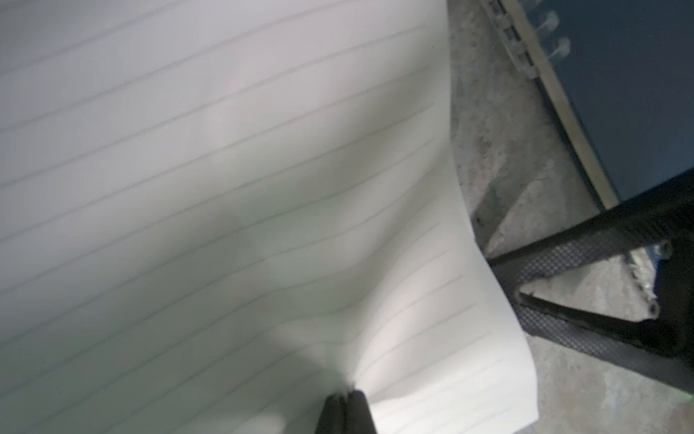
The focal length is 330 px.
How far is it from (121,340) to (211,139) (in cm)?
4.4

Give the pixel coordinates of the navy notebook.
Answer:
(665, 46)

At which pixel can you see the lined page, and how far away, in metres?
(185,146), 0.065 metres

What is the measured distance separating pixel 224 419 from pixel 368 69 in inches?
3.36

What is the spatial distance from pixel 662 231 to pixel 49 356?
0.15 m

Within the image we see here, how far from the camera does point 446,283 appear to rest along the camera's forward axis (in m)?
0.10

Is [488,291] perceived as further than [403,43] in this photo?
Yes

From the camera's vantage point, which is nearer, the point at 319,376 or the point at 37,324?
the point at 37,324

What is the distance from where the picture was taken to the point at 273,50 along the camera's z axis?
0.07 meters

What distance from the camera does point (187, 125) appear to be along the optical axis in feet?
0.21

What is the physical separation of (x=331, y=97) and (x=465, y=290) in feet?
0.22

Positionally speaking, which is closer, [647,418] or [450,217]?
[450,217]

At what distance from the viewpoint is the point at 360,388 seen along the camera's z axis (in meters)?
0.09

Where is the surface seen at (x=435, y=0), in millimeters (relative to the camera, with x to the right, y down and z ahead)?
(22, -51, 82)

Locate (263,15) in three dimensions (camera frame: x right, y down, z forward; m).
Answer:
(-0.017, -0.038, 0.066)

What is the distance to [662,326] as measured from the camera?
0.10 metres

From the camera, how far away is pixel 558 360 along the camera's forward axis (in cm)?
14.1

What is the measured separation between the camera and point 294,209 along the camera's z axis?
7.8 centimetres

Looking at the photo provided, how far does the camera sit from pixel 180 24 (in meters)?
0.06
